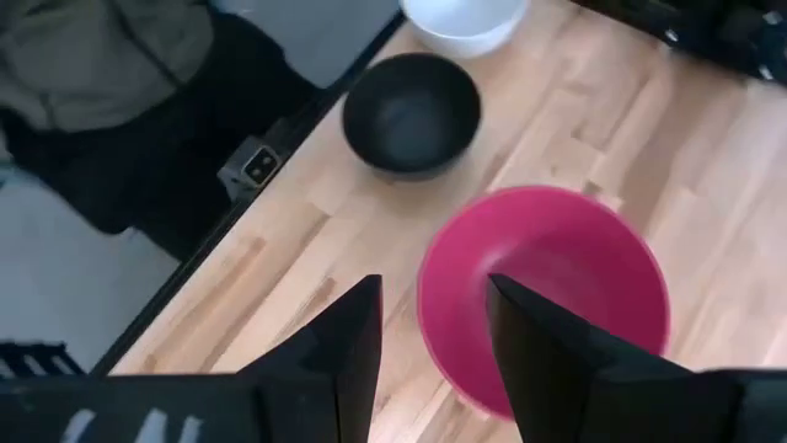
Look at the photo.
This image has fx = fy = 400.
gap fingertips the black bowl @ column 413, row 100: 39.8 cm
